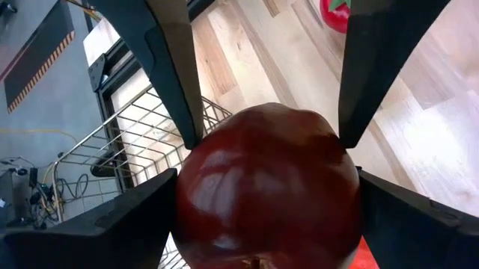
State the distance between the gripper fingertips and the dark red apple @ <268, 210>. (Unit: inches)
roughly 1.6 inches
